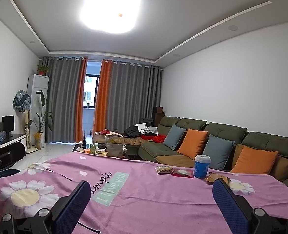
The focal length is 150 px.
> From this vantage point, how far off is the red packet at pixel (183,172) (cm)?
50.3
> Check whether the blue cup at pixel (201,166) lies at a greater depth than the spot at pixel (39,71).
No.
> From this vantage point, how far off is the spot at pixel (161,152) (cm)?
200.4
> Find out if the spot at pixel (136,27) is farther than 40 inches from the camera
Yes.
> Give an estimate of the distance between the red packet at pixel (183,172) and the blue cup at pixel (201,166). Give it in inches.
2.8
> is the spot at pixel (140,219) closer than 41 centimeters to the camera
Yes.
